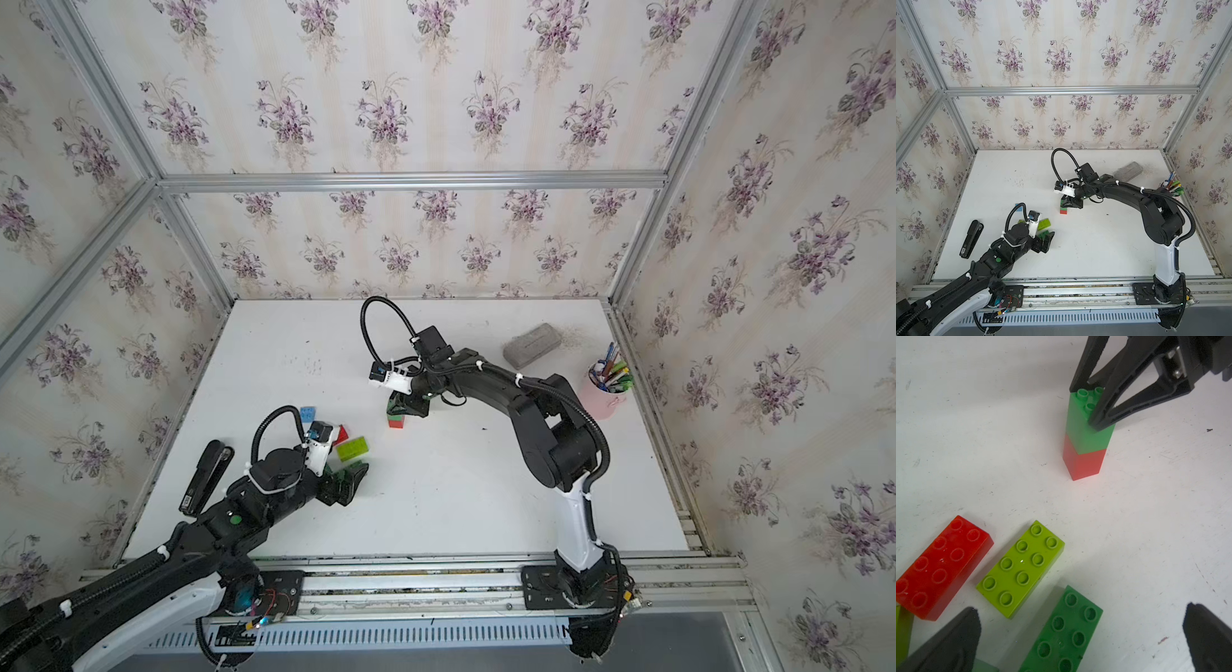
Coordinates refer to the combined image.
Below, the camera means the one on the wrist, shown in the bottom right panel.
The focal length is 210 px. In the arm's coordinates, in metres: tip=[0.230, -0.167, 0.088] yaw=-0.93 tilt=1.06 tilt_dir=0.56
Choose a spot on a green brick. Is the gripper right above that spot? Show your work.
Green brick: at (1077, 417)
Going straight down, the gripper lands at: (1072, 627)
Offset right in the image ≈ -0.006 m, ignoring height (the point only appears right of the landing spot because of the viewpoint)
Offset up in the image ≈ 0.138 m
Image right, in the arm's axes = (cos(yaw), sin(yaw)) = (cos(-0.93), sin(-0.93)) = (0.598, -0.802)
Image up, in the arm's axes = (-sin(yaw), cos(yaw)) = (0.802, 0.598)
Move = offset right · image right + offset up · image up = -0.006 · (0.598, -0.802) + 0.138 · (0.802, 0.598) = (0.107, 0.087) m
New position = tip + move = (0.230, -0.167) + (0.107, 0.087) = (0.337, -0.080) m
Distance to move = √(0.107² + 0.087²) = 0.138 m
Lined up (within 0.02 m)? 0.138 ≥ 0.02, so no
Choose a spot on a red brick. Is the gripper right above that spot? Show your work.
Red brick: at (1084, 463)
Going straight down, the gripper lands at: (1072, 627)
Offset right in the image ≈ 0.007 m
Offset up in the image ≈ 0.131 m
Image right, in the arm's axes = (cos(yaw), sin(yaw)) = (cos(-0.93), sin(-0.93)) = (0.598, -0.802)
Image up, in the arm's axes = (-sin(yaw), cos(yaw)) = (0.802, 0.598)
Move = offset right · image right + offset up · image up = 0.007 · (0.598, -0.802) + 0.131 · (0.802, 0.598) = (0.109, 0.073) m
New position = tip + move = (0.230, -0.167) + (0.109, 0.073) = (0.339, -0.094) m
Distance to move = √(0.109² + 0.073²) = 0.131 m
Lined up (within 0.02 m)? 0.131 ≥ 0.02, so no
